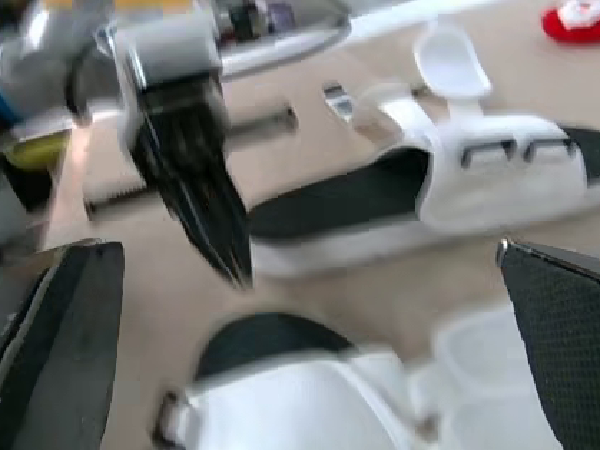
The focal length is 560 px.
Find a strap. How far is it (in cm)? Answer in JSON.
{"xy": [507, 169], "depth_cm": 32.8}
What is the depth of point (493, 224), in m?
0.341
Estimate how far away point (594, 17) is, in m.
0.543
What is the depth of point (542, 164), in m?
0.328
